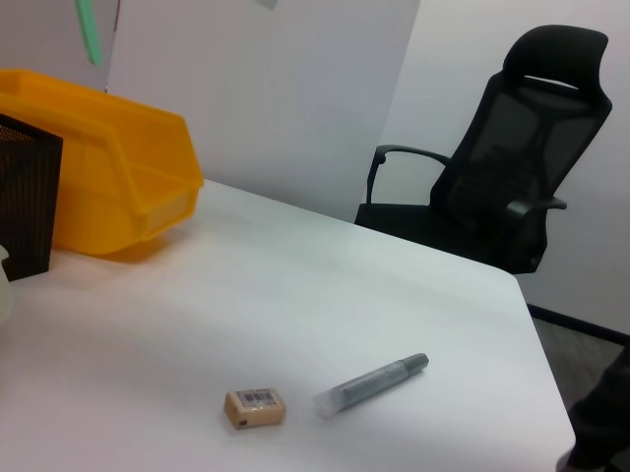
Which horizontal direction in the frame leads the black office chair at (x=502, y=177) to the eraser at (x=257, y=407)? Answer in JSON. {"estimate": "left"}
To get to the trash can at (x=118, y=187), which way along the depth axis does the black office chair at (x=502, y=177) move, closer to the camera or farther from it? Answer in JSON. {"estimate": "closer"}
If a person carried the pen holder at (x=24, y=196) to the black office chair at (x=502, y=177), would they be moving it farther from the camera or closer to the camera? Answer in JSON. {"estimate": "farther"}
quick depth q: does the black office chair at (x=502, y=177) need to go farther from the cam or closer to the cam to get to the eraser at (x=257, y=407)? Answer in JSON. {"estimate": "closer"}
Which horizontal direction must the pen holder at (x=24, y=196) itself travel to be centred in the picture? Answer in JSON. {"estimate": "right"}
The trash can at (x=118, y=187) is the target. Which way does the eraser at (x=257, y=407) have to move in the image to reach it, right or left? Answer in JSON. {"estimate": "left"}
